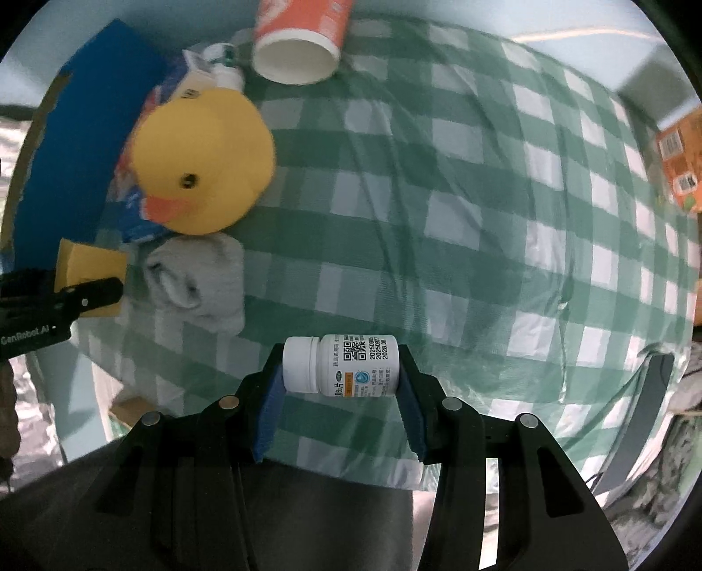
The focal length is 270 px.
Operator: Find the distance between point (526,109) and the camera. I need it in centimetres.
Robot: Around 16.0 centimetres.
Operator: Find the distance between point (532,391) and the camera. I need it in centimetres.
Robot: Around 17.7 centimetres.
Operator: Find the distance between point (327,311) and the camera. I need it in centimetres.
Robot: Around 20.4 centimetres.
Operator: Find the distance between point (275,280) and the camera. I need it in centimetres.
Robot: Around 21.2 centimetres.
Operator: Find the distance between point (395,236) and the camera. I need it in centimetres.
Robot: Around 19.3 centimetres.
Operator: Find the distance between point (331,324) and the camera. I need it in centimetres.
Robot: Around 20.4 centimetres.
